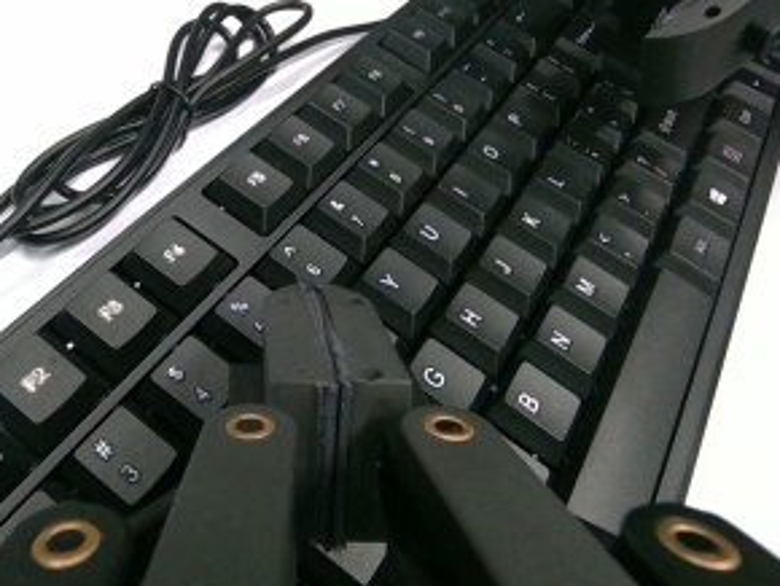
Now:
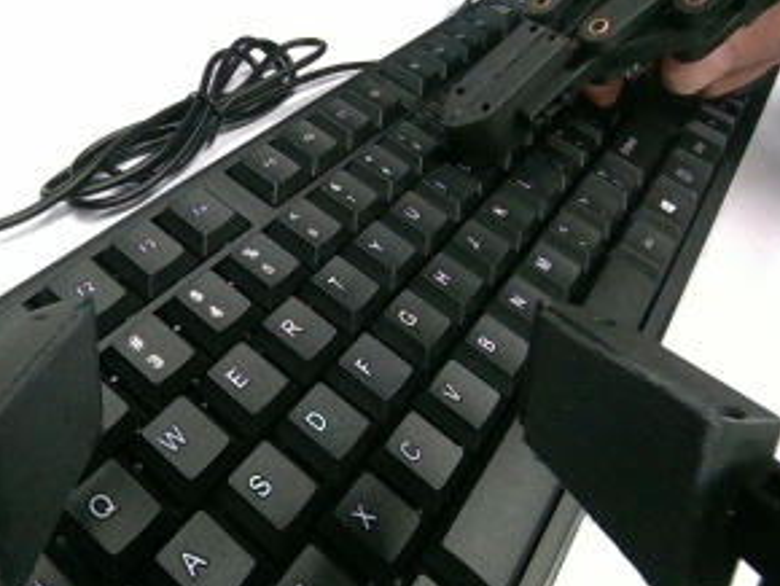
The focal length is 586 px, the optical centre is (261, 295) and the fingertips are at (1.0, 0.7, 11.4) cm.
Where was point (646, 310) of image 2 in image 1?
[702, 334]
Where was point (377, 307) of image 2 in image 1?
[400, 363]
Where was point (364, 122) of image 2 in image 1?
[366, 113]
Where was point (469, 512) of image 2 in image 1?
out of view
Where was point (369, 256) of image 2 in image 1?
[382, 296]
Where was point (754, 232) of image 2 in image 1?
out of view
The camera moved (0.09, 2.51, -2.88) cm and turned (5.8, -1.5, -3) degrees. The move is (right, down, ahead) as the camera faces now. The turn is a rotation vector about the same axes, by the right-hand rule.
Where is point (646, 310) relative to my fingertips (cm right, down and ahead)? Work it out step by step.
Match in image 1: (702, 334)
Lens distortion: small
Without the rotation = (702, 334) rotated by (-5.8, 1.5, 3) degrees = (729, 420)
Disparity in y = 420 - 310 = 110 px
Pixels from centre = 420 - 295 = 125 px
Depth = (focal length * move down - pixels from centre * move ahead) / disparity = (586 * 2.51 - 125 * (-2.88)) / 110 = (1470.86 - (-360)) / 110 = 1830.86 / 110 = 16.6 cm
Right of the camera = (x - centre x) * depth / focal length = (646 - 261) * 16.6 / 586 = 10.9 cm
Down from the camera = (y - centre y) * depth / focal length = (310 - 295) * 16.6 / 586 = 0.4 cm
Offset = (right, down, depth) - fingertips = (10.9, 0.4, 16.6) - (1.0, 0.7, 11.4) = (9.9, -0.3, 5.2) cm
Is that point where the fingertips would close? no
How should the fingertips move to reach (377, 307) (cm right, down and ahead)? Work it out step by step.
Match in image 1: (400, 363)
Lens distortion: small
Without the rotation = (400, 363) rotated by (-5.8, 1.5, 3) degrees = (414, 433)
Disparity in y = 433 - 307 = 126 px
Pixels from centre = 433 - 295 = 138 px
Depth = (focal length * move down - pixels from centre * move ahead) / disparity = (586 * 2.51 - 138 * (-2.88)) / 126 = (1470.86 - (-397.44)) / 126 = 1868.3 / 126 = 14.8 cm
Right of the camera = (x - centre x) * depth / focal length = (377 - 261) * 14.8 / 586 = 2.9 cm
Down from the camera = (y - centre y) * depth / focal length = (307 - 295) * 14.8 / 586 = 0.3 cm
Offset = (right, down, depth) - fingertips = (2.9, 0.3, 14.8) - (1.0, 0.7, 11.4) = (1.9, -0.4, 3.4) cm
Is that point where the fingertips would close? no
